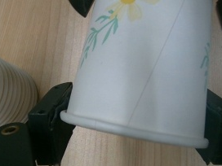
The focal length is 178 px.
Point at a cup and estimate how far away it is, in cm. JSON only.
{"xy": [144, 69], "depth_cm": 5.0}
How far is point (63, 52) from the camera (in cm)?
19.1
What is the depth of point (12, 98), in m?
0.149
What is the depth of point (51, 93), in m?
0.077
